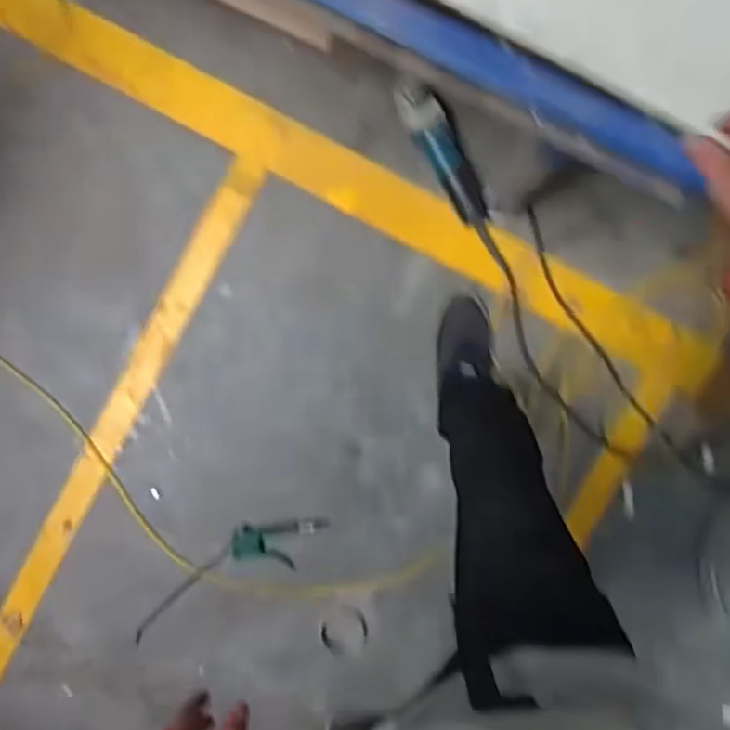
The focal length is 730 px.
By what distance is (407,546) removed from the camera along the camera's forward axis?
1.362m

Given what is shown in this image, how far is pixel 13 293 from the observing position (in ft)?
4.559

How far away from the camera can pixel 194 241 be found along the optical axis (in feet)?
4.460

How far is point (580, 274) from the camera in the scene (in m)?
1.331

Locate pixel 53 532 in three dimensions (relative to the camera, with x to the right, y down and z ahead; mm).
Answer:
(-593, 319, 1380)

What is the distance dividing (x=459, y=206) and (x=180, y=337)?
1.876 feet

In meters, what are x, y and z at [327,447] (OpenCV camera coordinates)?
(-0.070, 0.153, 1.354)

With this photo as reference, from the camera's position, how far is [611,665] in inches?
22.86

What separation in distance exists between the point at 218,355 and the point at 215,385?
58mm

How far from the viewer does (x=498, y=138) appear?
4.156ft

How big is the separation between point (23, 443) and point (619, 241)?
1.196m

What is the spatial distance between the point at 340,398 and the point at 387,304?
195 mm

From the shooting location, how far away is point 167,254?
1.370 meters

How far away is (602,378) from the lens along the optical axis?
1316 mm

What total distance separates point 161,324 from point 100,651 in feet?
2.084

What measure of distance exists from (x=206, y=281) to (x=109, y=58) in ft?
1.481

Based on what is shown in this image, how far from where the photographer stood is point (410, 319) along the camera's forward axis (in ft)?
4.338

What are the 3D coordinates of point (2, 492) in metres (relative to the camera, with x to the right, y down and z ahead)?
(-0.717, 0.252, 1.434)
